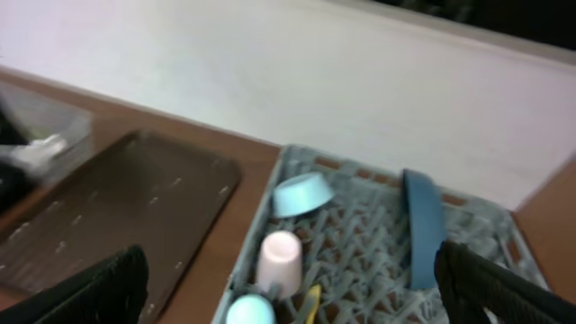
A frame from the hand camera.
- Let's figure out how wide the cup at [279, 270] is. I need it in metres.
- 0.066 metres
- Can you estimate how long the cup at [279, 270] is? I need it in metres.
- 0.104 metres
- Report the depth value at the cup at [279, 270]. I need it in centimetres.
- 42.1 centimetres
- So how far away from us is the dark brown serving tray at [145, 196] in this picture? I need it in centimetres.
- 58.1 centimetres
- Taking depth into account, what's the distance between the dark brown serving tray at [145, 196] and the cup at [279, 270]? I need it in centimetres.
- 32.6 centimetres
